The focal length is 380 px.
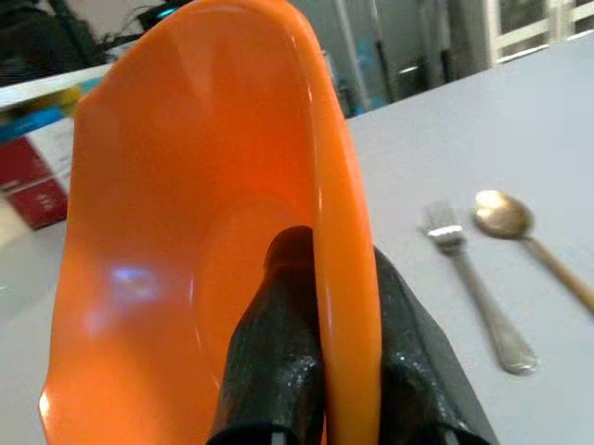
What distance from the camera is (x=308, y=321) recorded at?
60 mm

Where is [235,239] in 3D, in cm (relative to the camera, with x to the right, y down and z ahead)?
(-2.5, 0.9, 15.1)

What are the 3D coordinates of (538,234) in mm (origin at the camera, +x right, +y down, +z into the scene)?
(170, 11, 263)

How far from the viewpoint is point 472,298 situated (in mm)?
240

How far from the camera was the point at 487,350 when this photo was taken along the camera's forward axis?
8.03 inches

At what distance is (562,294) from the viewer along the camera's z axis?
0.215m

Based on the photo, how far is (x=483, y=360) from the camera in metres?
0.200

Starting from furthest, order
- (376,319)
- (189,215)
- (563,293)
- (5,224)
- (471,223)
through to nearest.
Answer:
(5,224) > (471,223) > (563,293) > (189,215) > (376,319)

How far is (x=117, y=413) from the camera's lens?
15.8cm

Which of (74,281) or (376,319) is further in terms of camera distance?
(74,281)

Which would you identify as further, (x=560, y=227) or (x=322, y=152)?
(x=560, y=227)

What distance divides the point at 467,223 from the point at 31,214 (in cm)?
94.3

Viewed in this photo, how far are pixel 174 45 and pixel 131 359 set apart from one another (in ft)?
0.436

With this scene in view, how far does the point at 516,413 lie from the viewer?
0.170 m

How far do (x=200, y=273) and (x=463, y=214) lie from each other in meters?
0.242

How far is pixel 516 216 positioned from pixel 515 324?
109 millimetres

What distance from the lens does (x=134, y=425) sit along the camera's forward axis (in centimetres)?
15.5

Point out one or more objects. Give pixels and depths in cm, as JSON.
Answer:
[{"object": "orange bowl", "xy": [195, 241], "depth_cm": 16.3}, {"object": "spoon", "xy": [521, 232], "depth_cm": 27.3}, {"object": "fork", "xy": [472, 278], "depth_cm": 25.4}]
